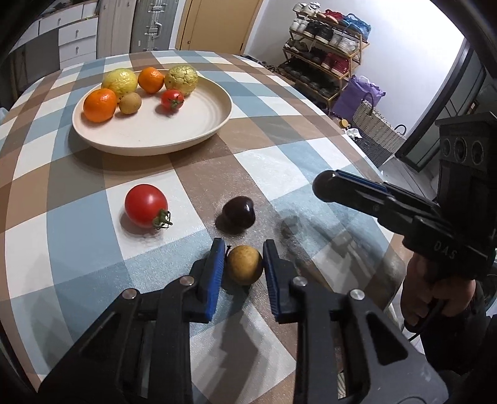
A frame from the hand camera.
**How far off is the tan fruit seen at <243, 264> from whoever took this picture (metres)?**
0.118 metres

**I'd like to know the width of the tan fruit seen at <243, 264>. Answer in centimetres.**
2.6 centimetres

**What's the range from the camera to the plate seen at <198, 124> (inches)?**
9.3 inches

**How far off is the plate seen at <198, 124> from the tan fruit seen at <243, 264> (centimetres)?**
19.3 centimetres

